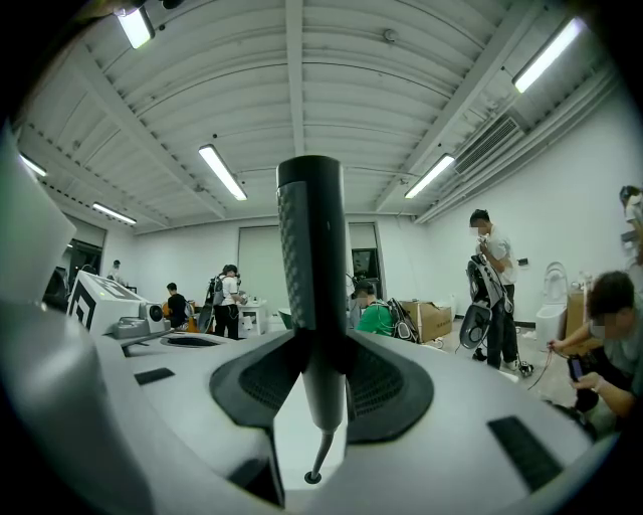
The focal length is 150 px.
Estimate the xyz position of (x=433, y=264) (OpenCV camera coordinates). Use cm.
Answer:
(295.4, 21.7, 357.9)

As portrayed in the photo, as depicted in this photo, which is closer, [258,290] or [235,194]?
[235,194]

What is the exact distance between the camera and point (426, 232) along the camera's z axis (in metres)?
3.74

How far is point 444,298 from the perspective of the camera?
3.00 metres

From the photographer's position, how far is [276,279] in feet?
11.24

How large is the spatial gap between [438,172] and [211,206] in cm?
421.0

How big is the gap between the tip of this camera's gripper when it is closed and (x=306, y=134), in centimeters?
225.5

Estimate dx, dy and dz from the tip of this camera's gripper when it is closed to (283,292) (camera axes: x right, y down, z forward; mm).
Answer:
(-926, 785, 3283)

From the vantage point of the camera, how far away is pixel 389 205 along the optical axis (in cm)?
353.4

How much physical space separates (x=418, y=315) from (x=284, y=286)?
275.9cm

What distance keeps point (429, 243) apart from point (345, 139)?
3.48m

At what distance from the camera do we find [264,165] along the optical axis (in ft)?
6.88

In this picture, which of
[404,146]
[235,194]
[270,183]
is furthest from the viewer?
[270,183]

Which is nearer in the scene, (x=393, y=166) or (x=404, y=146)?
(x=404, y=146)

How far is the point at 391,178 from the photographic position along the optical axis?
8.479 ft

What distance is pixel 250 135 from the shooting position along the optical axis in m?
1.52

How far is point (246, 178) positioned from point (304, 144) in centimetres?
122.3

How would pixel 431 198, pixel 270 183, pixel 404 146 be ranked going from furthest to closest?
pixel 431 198
pixel 270 183
pixel 404 146

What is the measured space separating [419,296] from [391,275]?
0.96 metres

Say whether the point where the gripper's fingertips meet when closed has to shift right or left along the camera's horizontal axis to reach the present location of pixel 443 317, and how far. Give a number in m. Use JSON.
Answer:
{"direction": "right", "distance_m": 2.086}

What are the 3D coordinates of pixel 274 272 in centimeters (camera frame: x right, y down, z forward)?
(-116.0, 37.8, 345.0)

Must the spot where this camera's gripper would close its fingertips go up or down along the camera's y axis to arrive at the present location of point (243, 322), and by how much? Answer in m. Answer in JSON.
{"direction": "down", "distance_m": 1.220}

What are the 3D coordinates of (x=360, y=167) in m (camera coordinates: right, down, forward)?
(0.552, -1.358, 2.101)

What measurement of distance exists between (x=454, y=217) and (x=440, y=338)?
2606 millimetres

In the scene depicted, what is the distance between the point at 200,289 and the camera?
3.08 meters

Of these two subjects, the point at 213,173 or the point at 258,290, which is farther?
the point at 258,290

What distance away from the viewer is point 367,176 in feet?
8.40
